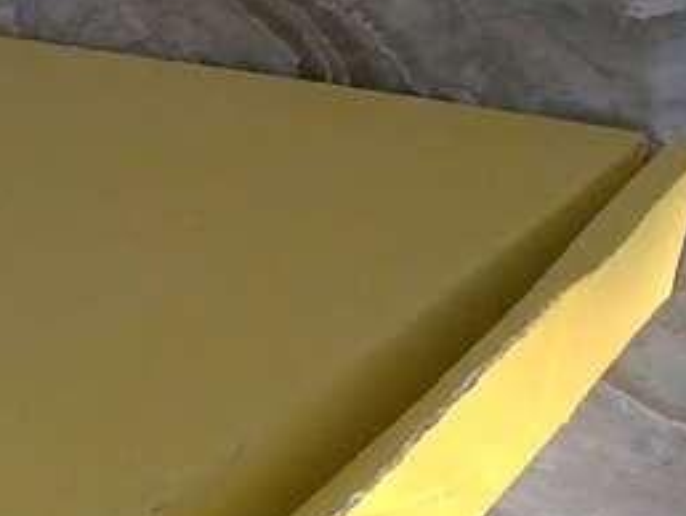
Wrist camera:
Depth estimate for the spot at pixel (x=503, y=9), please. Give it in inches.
7.7 in

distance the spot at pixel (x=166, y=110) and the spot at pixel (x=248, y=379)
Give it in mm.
99 mm

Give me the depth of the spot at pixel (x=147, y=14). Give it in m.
0.246 m

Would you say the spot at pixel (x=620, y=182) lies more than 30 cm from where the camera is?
nope

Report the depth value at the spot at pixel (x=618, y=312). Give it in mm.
170 mm

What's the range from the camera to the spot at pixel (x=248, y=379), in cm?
12.0 cm

